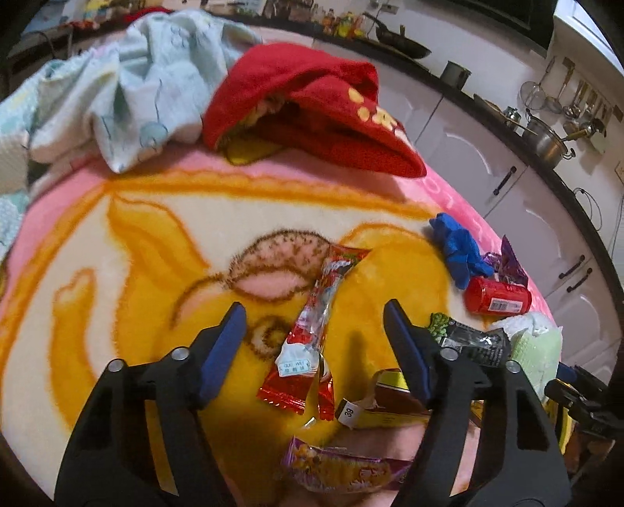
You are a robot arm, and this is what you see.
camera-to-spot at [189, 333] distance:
10.7 centimeters
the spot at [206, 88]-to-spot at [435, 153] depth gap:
60.1 centimeters
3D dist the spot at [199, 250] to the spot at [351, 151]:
17.8 centimeters
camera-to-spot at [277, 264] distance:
15.2 centimeters
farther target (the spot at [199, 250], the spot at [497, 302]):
the spot at [497, 302]
